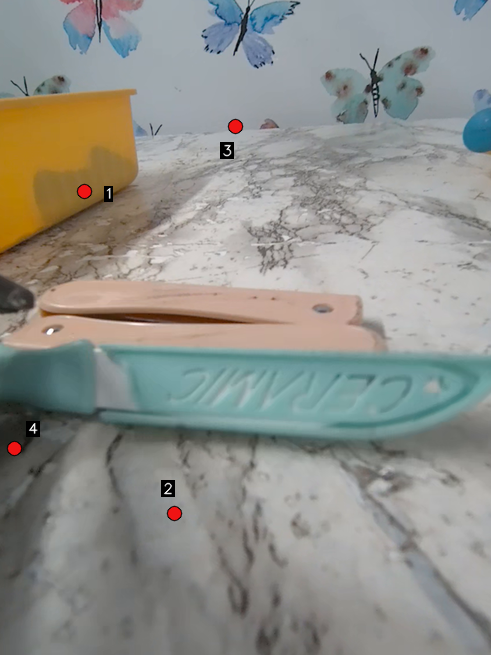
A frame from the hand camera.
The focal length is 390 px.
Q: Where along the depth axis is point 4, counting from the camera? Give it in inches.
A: Looks like 3.5 in.
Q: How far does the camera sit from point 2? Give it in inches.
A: About 2.8 in from the camera.
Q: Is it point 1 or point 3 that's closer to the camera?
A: That's point 1.
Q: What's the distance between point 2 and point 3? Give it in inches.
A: roughly 28.0 in
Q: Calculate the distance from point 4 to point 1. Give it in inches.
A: 8.1 in or so.
